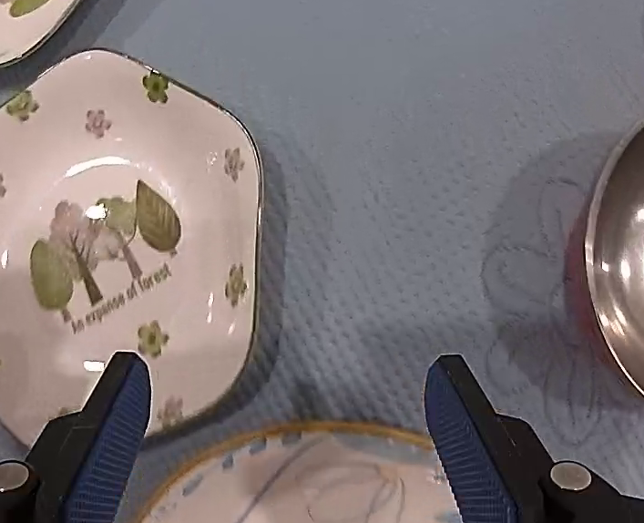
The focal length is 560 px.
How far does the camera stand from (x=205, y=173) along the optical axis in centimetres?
23.8

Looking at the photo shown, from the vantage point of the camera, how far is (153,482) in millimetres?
241

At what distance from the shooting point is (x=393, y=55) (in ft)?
0.799

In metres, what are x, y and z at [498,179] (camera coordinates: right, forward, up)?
(0.077, 0.231, 0.034)

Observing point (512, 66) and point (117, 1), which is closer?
point (512, 66)

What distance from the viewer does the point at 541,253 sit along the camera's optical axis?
225 mm

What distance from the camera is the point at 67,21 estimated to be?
0.276 metres

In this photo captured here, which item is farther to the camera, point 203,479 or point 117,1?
point 117,1

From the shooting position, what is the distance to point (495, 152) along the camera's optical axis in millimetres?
232

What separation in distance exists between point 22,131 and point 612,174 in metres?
0.272

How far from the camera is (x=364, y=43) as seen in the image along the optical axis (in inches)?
9.69

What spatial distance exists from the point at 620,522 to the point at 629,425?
0.561ft

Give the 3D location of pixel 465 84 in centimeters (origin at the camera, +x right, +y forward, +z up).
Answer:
(6.6, 23.7, 7.9)

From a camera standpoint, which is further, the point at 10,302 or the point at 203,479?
the point at 10,302

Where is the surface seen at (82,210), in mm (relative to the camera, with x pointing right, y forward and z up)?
(-118, 257, 24)

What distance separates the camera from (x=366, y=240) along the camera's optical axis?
0.782ft

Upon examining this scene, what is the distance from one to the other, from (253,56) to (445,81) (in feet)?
0.304

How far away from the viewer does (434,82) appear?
240 millimetres

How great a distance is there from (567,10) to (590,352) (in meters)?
0.158

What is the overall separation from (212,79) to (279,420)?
16.3 centimetres

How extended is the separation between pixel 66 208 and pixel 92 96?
0.058 meters
